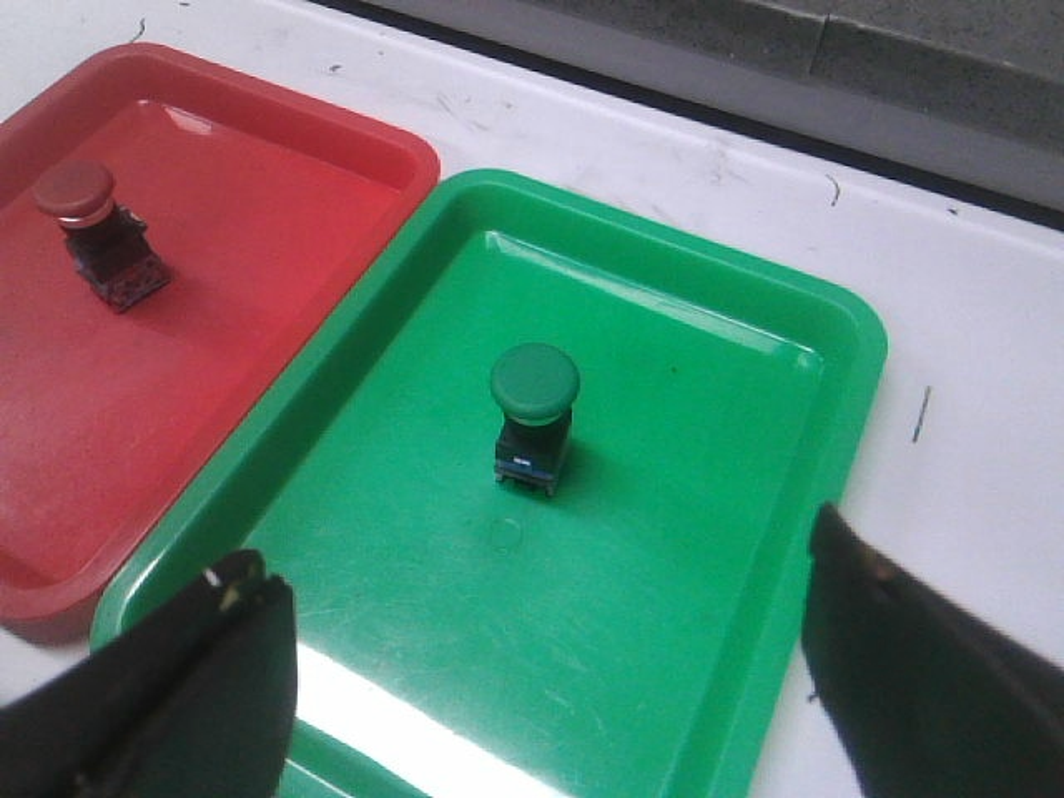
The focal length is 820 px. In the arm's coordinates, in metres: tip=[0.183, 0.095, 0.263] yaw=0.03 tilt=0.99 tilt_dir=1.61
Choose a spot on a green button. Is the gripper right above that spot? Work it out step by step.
Green button: at (534, 378)
Where the gripper would land: below the picture
Error right in the picture ≈ -0.004 m
Error up in the picture ≈ 0.159 m
Picture right, in the arm's axes = (cos(yaw), sin(yaw)) = (cos(0.03), sin(0.03)) = (1.000, 0.030)
Picture up, in the arm's axes = (-sin(yaw), cos(yaw)) = (-0.030, 1.000)
Move = error right * picture right + error up * picture up = -0.004 * (1.000, 0.030) + 0.159 * (-0.030, 1.000) = (-0.009, 0.159) m
Goal = tip + move = (0.183, 0.095) + (-0.009, 0.159) = (0.174, 0.254) m
Length of the move = sqrt((-0.009)^2 + 0.159^2) = 0.159 m
Lined up (within 0.02 m)? 0.159 >= 0.02, so no
